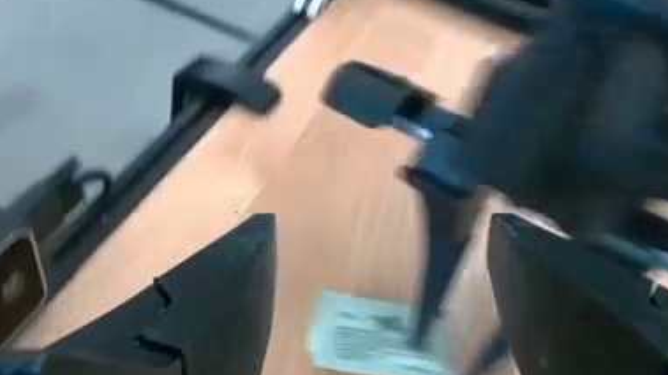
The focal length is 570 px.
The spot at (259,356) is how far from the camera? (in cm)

Around 9.3 cm.

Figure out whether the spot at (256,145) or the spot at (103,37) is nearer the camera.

The spot at (256,145).

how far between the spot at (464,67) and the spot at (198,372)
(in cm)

Around 39.2 cm.

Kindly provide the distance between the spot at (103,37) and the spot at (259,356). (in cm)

Around 186.2 cm.

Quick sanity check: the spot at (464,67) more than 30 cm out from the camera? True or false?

True.

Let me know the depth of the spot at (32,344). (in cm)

Around 20.9 cm.

